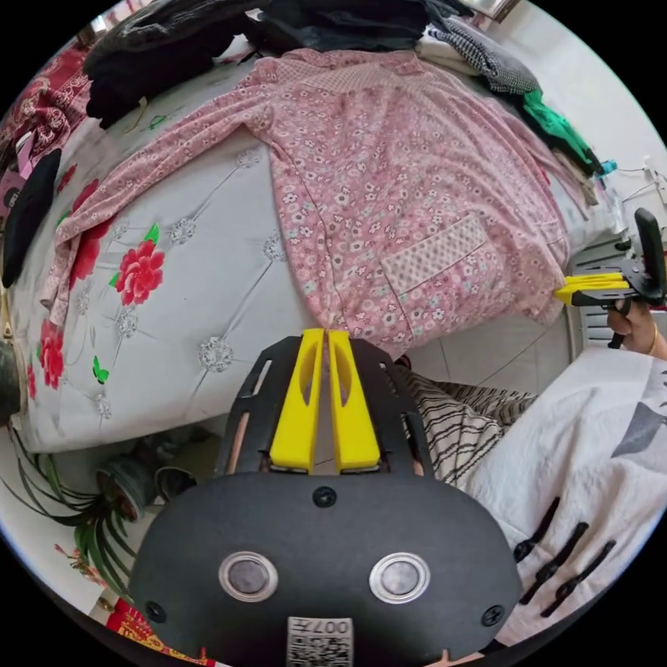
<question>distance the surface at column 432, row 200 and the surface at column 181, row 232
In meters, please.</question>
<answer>0.315 m</answer>
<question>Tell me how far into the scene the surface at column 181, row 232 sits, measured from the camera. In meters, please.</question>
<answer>0.200 m</answer>
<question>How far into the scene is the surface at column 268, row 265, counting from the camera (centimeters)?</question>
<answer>21.0 cm</answer>
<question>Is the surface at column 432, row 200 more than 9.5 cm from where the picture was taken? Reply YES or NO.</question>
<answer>YES</answer>
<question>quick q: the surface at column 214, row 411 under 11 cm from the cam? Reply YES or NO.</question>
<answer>NO</answer>
